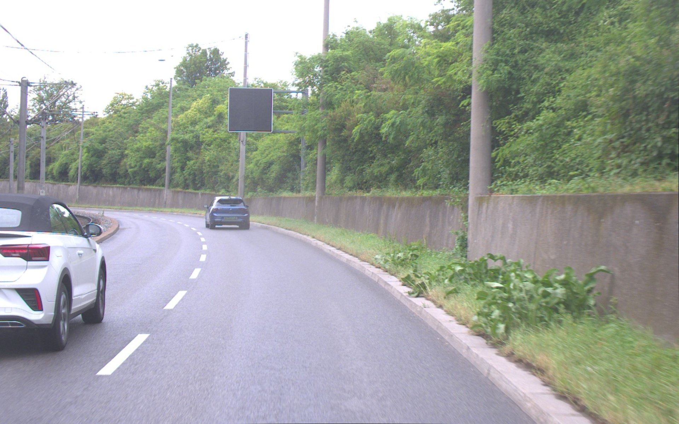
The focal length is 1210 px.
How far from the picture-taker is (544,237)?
15925 mm

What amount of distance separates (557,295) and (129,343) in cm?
432

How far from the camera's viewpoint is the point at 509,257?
15736 mm

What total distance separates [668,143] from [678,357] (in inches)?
224

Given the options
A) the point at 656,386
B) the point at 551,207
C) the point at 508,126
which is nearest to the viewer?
the point at 656,386

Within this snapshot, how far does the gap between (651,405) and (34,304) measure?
5.42 metres

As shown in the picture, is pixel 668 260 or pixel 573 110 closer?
pixel 668 260

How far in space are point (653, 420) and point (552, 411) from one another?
1.29m

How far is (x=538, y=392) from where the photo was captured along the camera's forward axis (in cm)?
888

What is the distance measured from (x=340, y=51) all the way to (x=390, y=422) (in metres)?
42.0

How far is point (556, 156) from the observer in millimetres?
18755

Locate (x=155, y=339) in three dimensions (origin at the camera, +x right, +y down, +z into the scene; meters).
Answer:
(-1.91, 1.38, 12.78)

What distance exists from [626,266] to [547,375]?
2.82 m

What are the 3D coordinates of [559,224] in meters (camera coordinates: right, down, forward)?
(2.77, 0.21, 15.12)

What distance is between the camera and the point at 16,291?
1033 centimetres

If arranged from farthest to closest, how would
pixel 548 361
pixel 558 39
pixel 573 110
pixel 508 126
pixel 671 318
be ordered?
pixel 508 126 > pixel 558 39 > pixel 573 110 > pixel 671 318 > pixel 548 361

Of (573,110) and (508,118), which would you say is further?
(508,118)

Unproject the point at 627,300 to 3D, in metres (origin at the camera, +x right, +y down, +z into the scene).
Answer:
(2.81, 0.89, 11.75)

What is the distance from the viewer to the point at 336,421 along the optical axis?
829 cm

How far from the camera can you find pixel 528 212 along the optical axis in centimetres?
1711

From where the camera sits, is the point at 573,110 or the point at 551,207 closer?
the point at 551,207

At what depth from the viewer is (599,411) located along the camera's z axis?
7.73 m

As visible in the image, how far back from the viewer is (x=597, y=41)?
19880 mm
